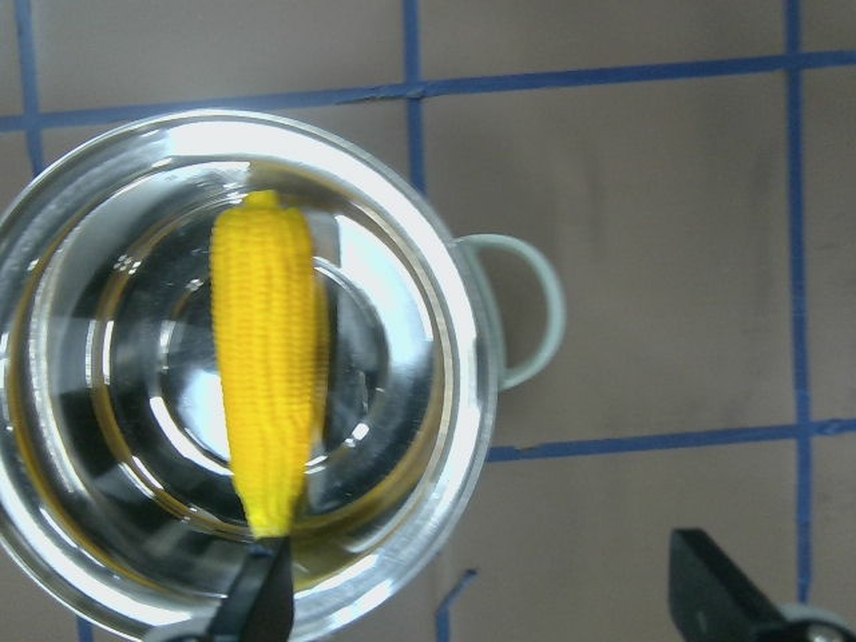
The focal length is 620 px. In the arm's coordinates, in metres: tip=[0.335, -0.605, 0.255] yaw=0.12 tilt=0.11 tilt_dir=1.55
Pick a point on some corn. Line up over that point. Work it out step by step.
Corn: pixel (265, 297)
Spot straight below the gripper: (457, 456)
Gap right in the image ≈ -0.089 m
Gap up in the image ≈ 0.072 m
Image right, in the arm's axes = (cos(yaw), sin(yaw)) = (cos(0.12), sin(0.12)) = (0.993, 0.120)
Image up, in the arm's axes = (-sin(yaw), cos(yaw)) = (-0.120, 0.993)
Move = gap right × image right + gap up × image up = -0.089 × (0.993, 0.120) + 0.072 × (-0.120, 0.993) = (-0.097, 0.061) m
Target = tip + move = (0.335, -0.605) + (-0.097, 0.061) = (0.238, -0.544) m
Length of the move = √((-0.097)² + 0.061²) = 0.115 m
Lined up already (within 0.02 m)? 0.115 ≥ 0.02, so no
